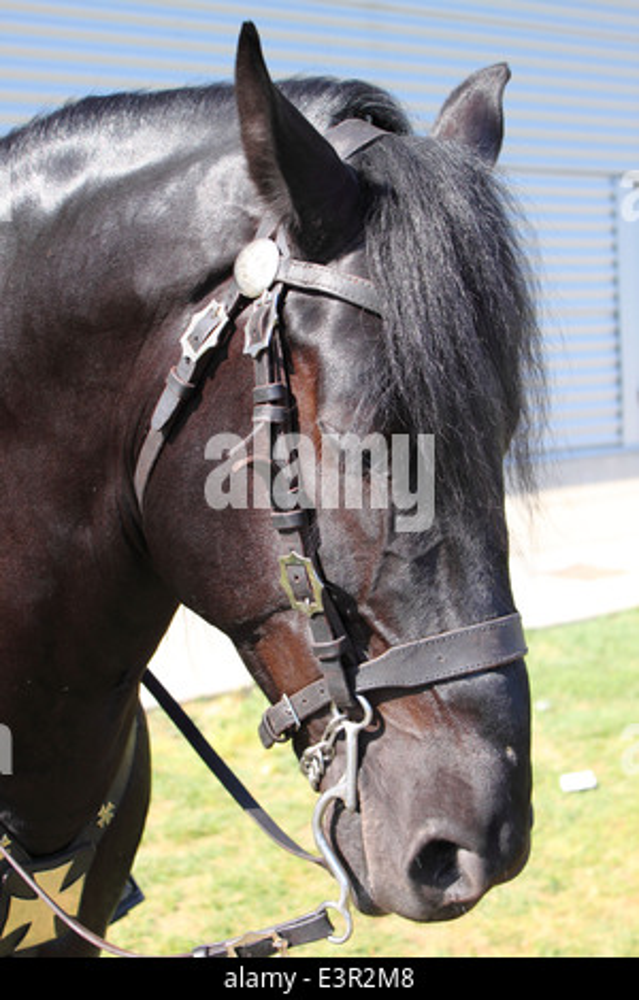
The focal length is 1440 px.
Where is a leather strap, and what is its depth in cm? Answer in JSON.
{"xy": [407, 669], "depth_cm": 108.7}
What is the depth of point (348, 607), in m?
1.10
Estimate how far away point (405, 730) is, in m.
1.10
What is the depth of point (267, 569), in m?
1.13
